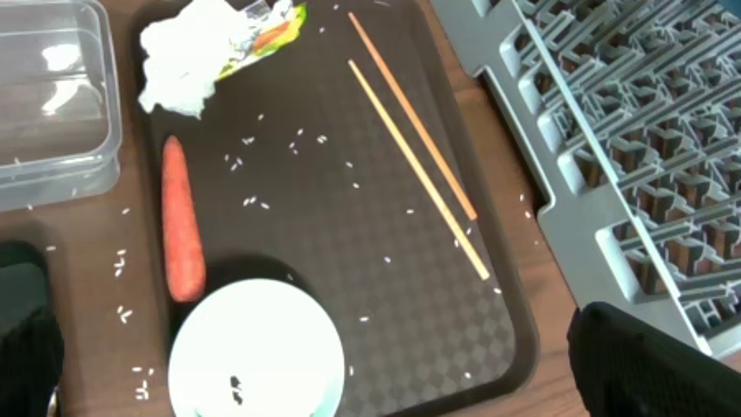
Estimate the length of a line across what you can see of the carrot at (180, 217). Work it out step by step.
Real span ≈ 13.4 cm
Opposite edges: (173, 137), (188, 301)
Span in the image = √((188 - 173)² + (301 - 137)²) = 165 px
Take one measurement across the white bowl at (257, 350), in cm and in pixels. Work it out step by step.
Real span ≈ 11.9 cm
Opposite edges: (170, 358), (343, 358)
Span in the image = 343 - 170 = 173 px
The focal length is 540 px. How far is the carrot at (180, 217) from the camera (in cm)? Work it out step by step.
Distance from the camera = focal length · real span / span in the image = 540 · 13.4 / 165 = 43.9 cm
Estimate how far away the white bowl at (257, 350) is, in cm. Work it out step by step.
Distance from the camera = focal length · real span / span in the image = 540 · 11.9 / 173 = 37.1 cm
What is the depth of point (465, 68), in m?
0.56
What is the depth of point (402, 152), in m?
0.50
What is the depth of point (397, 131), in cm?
51.1
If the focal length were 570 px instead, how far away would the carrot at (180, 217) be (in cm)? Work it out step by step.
Distance from the camera = focal length · real span / span in the image = 570 · 13.4 / 165 = 46.3 cm
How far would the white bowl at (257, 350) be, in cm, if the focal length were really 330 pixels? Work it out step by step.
Distance from the camera = focal length · real span / span in the image = 330 · 11.9 / 173 = 22.7 cm
